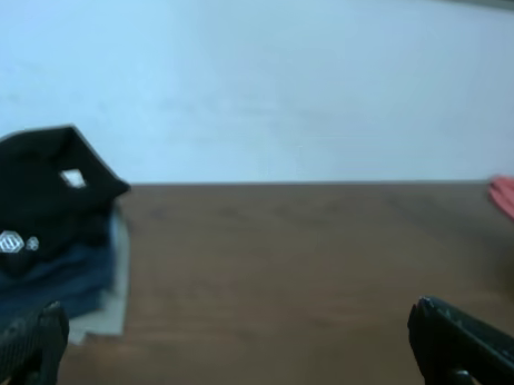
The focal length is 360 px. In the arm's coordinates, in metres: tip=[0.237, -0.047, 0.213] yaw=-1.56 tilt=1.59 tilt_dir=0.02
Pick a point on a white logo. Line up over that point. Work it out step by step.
White logo: pixel (9, 242)
Spot straight below the gripper: below the picture
Gap right in the picture ≈ -0.187 m
Gap up in the picture ≈ 0.193 m
Picture right, in the arm's axes = (cos(yaw), sin(yaw)) = (cos(-1.56), sin(-1.56)) = (0.011, -1.000)
Picture up, in the arm's axes = (-sin(yaw), cos(yaw)) = (1.000, 0.011)
Move = gap right × picture right + gap up × picture up = -0.187 × (0.011, -1.000) + 0.193 × (1.000, 0.011) = (0.191, 0.189) m
New position = tip + move = (0.237, -0.047) + (0.191, 0.189) = (0.428, 0.142) m
Distance to move = √(0.191² + 0.189²) = 0.269 m
Lined up before moving (within 0.02 m)? 0.269 ≥ 0.02, so no
